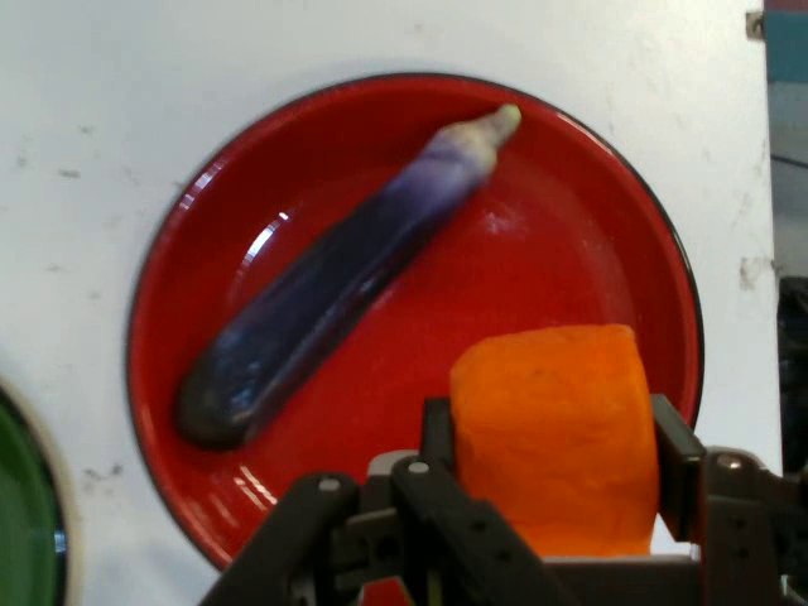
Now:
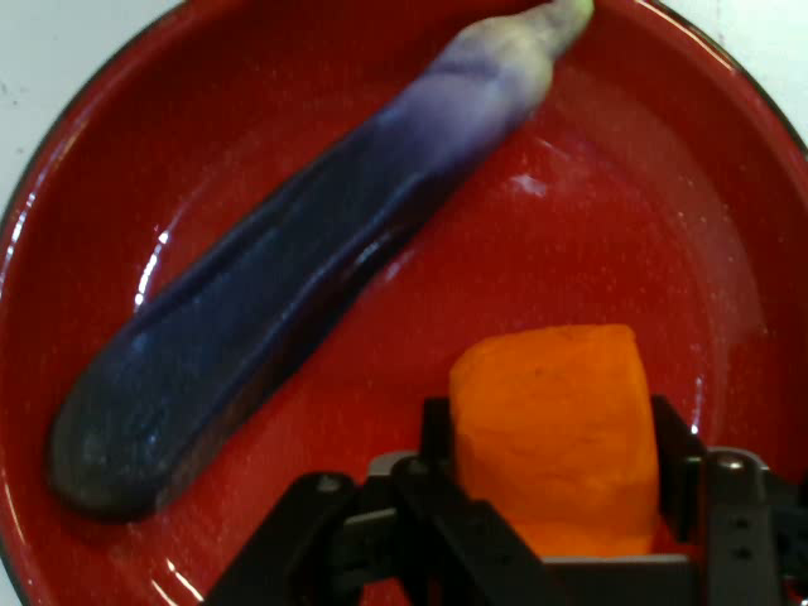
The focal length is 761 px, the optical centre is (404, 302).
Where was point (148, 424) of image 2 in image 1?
[243, 383]
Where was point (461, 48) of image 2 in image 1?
[438, 143]
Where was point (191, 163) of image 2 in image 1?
[260, 216]
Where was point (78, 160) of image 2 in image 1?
[193, 216]
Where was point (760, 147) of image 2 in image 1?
[628, 202]
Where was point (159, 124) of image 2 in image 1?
[242, 191]
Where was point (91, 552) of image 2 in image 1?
[202, 471]
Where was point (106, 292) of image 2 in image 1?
[205, 302]
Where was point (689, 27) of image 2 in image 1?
[585, 128]
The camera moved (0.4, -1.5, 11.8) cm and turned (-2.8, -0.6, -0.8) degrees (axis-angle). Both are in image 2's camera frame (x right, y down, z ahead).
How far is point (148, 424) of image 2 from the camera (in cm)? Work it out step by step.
Match in image 1: (243, 383)
Lens distortion: small
With the camera's turn undone = (243, 383) rotated by (2.8, 0.6, 0.8) degrees = (251, 343)
Disparity in x = 251 − 148 = 103 px
Pixels from centre = 251 − 404 = -153 px
Depth = (focal length × move right − pixels from centre × move ahead) / disparity = (761 × 0.4 − (-153) × 11.8) / 103 = (304.4 − (-1805.4)) / 103 = 2109.8 / 103 = 20.5 cm
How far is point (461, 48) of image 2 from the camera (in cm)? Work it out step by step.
Match in image 1: (438, 143)
Lens distortion: small
With the camera's turn undone = (438, 143) rotated by (2.8, 0.6, 0.8) degrees = (449, 104)
Disparity in y = 104 − 48 = 56 px
Pixels from centre = 104 − 302 = -198 px
Depth = (focal length × move down − pixels from centre × move ahead) / disparity = (761 × (-1.5) − (-198) × 11.8) / 56 = (-1141.5 − (-2336.4)) / 56 = 1194.9 / 56 = 21.3 cm
